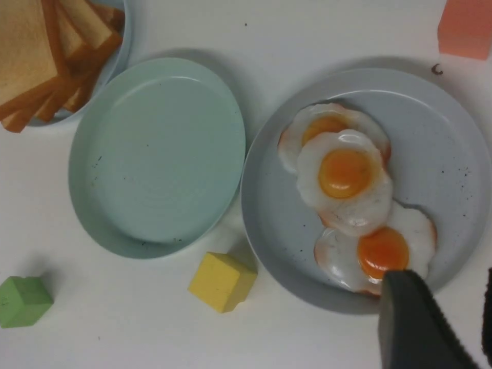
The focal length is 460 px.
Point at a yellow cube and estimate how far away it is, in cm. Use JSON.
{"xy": [222, 280], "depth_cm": 35.6}
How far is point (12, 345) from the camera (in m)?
0.467
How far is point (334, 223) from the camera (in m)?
0.349
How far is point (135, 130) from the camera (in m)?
0.454
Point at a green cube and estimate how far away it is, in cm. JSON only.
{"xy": [19, 301], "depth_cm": 42.7}
